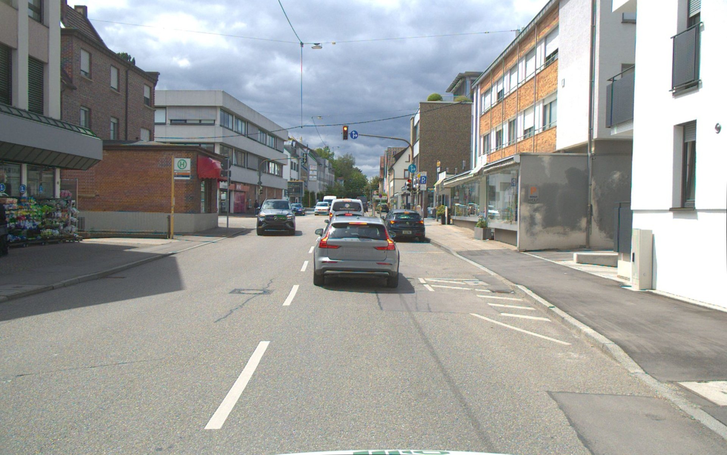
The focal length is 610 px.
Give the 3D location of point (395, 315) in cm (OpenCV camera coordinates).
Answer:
(41, 136, 956)

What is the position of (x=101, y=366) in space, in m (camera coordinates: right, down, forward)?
(-2.76, 1.40, 6.31)

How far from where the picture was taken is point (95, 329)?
26.6ft

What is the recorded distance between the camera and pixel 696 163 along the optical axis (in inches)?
458

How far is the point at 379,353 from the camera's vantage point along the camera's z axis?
6821 millimetres

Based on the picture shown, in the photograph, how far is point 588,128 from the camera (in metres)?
22.7

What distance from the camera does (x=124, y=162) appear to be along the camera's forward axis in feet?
102

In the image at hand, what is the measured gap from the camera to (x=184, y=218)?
102ft

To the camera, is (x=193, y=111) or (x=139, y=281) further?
(x=193, y=111)

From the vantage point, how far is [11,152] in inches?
686

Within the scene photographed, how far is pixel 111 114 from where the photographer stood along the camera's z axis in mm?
36659

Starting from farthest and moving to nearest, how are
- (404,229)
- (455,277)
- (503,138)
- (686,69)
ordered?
(503,138) > (404,229) > (455,277) > (686,69)

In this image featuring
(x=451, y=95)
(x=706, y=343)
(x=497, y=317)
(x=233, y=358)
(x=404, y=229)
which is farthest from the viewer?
(x=451, y=95)

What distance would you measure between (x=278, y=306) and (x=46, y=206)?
13839 millimetres

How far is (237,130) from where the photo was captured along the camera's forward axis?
75.0m

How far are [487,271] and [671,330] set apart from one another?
8897 millimetres

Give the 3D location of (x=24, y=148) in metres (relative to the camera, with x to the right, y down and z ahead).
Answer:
(-10.07, -2.10, 17.81)

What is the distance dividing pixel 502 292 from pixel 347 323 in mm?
5375

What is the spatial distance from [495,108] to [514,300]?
28334 millimetres

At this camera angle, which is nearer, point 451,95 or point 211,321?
point 211,321

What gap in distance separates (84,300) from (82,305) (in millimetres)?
605

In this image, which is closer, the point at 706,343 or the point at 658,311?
the point at 706,343

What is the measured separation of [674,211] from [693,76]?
8.12 feet
